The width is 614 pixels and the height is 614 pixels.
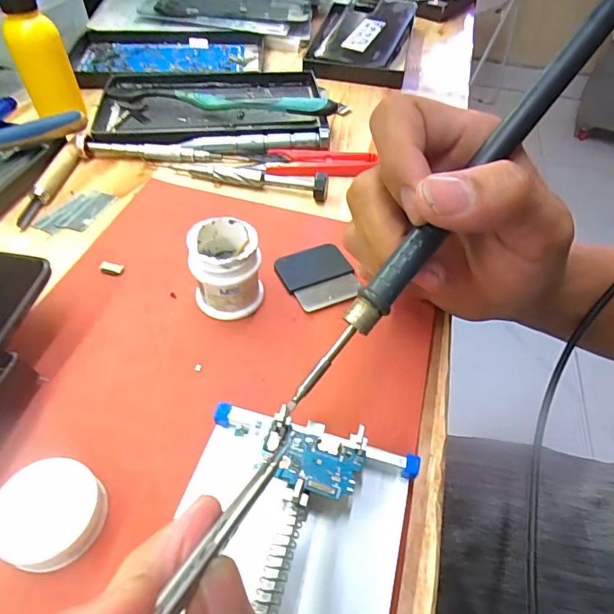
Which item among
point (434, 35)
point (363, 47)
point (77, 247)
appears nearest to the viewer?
point (77, 247)

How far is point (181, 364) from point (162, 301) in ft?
0.135

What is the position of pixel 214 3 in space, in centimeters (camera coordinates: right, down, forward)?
(-9.2, -30.1, 44.7)

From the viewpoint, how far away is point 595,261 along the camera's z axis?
0.240 m

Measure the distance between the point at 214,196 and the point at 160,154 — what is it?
64 millimetres

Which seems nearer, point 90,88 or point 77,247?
point 77,247

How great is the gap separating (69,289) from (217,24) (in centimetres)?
33.7

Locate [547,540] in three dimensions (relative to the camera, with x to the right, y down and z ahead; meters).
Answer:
(0.153, 0.149, 0.288)

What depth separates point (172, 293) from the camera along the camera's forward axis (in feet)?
0.777

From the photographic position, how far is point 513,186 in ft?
0.485

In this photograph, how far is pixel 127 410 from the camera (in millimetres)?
194

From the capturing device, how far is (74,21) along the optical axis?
41.1 cm

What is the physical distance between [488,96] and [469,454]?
186.5cm

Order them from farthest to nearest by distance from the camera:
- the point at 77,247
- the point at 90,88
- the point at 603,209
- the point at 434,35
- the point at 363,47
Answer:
the point at 603,209 → the point at 434,35 → the point at 363,47 → the point at 90,88 → the point at 77,247

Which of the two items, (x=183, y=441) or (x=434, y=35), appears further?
(x=434, y=35)

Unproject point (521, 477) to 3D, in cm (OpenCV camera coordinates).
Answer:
(14.8, 11.8, 31.1)

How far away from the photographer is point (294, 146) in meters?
0.332

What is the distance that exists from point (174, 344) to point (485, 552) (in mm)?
234

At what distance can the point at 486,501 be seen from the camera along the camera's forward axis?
0.299 m

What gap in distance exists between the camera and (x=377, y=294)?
6.41 inches

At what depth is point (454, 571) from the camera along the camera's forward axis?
0.286 metres

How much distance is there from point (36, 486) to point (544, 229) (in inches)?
7.95
